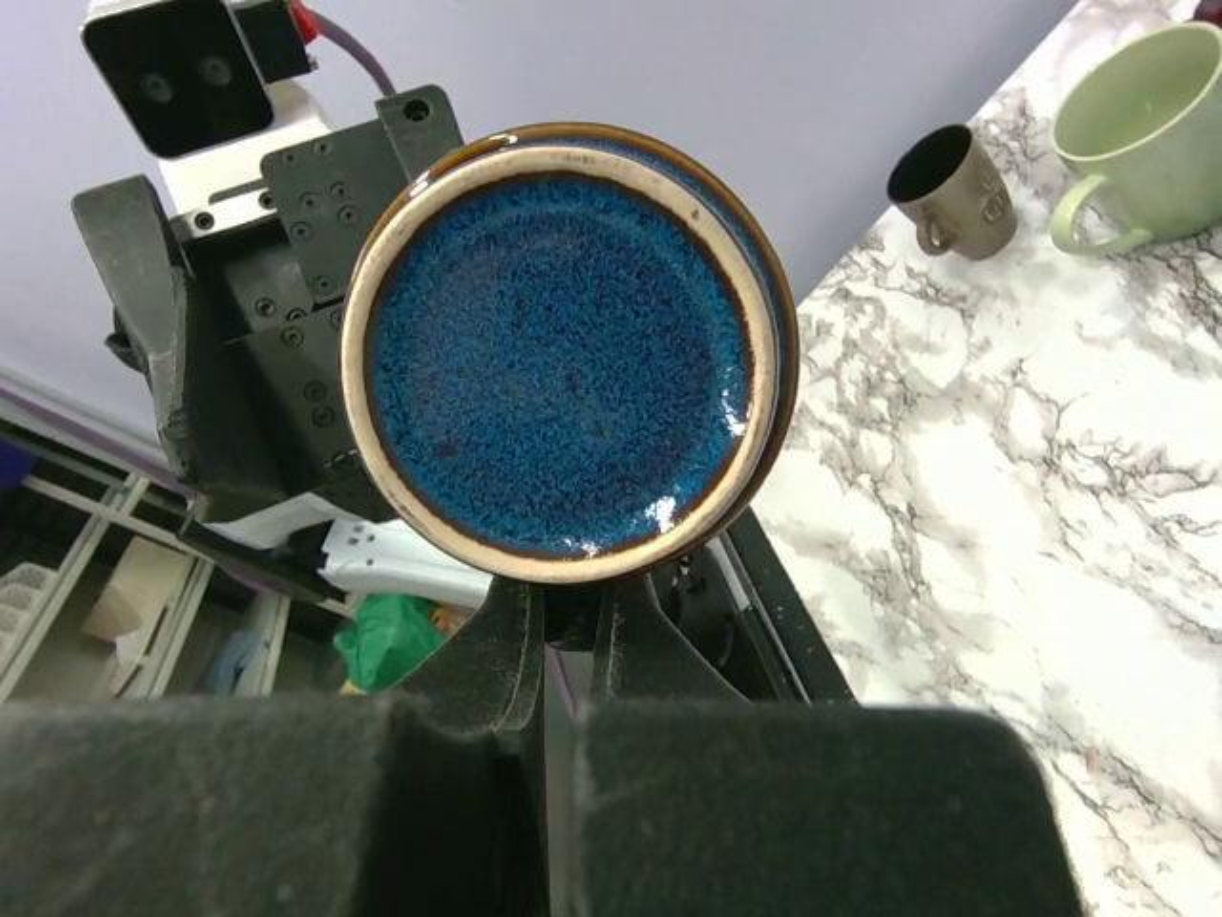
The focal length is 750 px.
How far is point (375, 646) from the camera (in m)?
0.79
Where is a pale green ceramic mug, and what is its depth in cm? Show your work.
Pixel: (1165, 167)
Edge pixels: (1136, 42), (1136, 247)
Size in pixels = 247 - 42 = 205 px
Physical size ≈ 11.6 cm
Distance = focal length · physical size / size in pixels = 750 · 11.6 / 205 = 42.4 cm
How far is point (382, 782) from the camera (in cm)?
3.4
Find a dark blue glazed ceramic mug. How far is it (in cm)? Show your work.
Pixel: (569, 348)
Edge pixels: (569, 125), (569, 581)
Size in pixels = 581 - 125 = 456 px
Physical size ≈ 5.4 cm
Distance = focal length · physical size / size in pixels = 750 · 5.4 / 456 = 8.9 cm
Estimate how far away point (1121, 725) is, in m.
0.36
